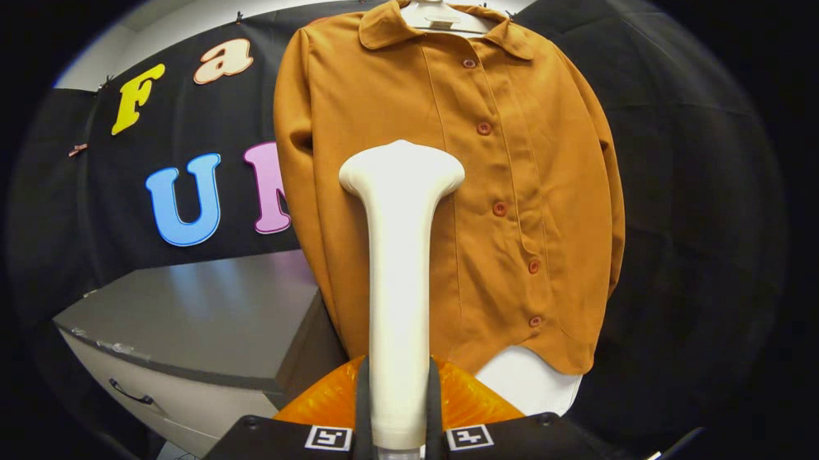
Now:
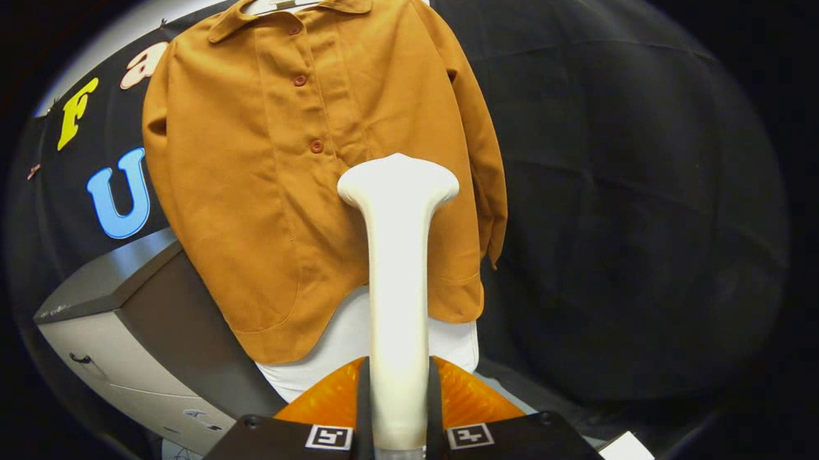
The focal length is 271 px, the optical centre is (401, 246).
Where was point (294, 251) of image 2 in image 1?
[457, 314]
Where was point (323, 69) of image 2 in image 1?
[506, 120]
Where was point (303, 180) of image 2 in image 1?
[483, 243]
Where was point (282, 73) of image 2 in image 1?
[463, 114]
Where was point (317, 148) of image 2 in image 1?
[500, 211]
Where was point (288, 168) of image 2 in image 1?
[468, 228]
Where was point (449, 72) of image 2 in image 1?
[602, 143]
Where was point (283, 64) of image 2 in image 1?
[465, 102]
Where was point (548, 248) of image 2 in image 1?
[623, 305]
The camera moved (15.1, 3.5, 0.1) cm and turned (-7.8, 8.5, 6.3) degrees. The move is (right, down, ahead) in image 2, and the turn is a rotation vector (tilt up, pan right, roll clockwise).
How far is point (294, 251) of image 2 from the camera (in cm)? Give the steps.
In image 1: (457, 314)
Lens distortion: too large to triangulate
Estimated depth ≈ 30.2 cm
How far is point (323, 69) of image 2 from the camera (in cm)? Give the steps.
In image 1: (506, 120)
Lens distortion: too large to triangulate
Estimated depth ≈ 24.3 cm
